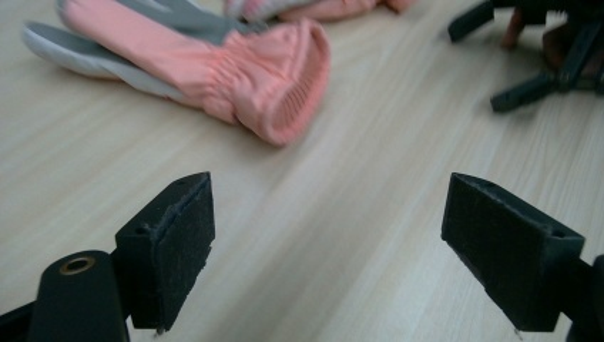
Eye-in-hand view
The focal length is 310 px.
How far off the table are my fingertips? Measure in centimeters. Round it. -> The tips are 8 cm up.
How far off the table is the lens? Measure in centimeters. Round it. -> The camera is at 18 cm.
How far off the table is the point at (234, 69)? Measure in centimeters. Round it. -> Its height is 4 cm.
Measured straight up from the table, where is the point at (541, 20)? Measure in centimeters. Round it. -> It's 4 cm up.
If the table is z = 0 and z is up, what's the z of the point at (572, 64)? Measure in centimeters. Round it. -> It's 5 cm up.
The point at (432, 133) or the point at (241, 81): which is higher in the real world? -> It's the point at (241, 81).
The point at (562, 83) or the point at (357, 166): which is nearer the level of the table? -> The point at (357, 166) is lower.
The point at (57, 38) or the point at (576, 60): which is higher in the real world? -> The point at (576, 60) is higher.
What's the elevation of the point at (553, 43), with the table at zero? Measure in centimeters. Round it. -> It's 2 cm up.
